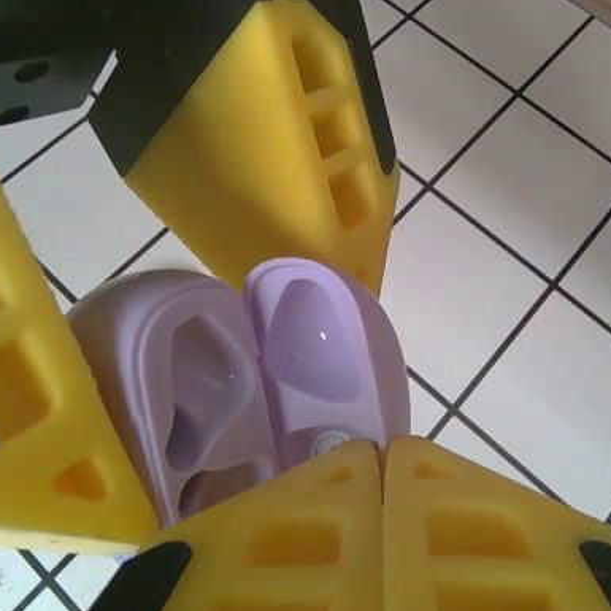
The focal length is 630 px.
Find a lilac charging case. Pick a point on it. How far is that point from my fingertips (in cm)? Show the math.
Where the fingertips would meet: pixel (381, 476), depth: about 9.3 cm
Lilac charging case: pixel (226, 388), depth: about 8.9 cm
Ahead = object depth - fingertip depth = 8.9 - 9.3 = -0.4 cm
Right of the fingertips: about -2.2 cm
Down from the fingertips: about -1.4 cm
Distance = sqrt(ahead^2 + right^2 + down^2) = sqrt((-0.4)^2 + (-2.2)^2 + (-1.4)^2) = 2.6 cm
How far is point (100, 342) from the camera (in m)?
0.079
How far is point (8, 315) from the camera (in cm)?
6.4
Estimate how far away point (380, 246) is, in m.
0.114
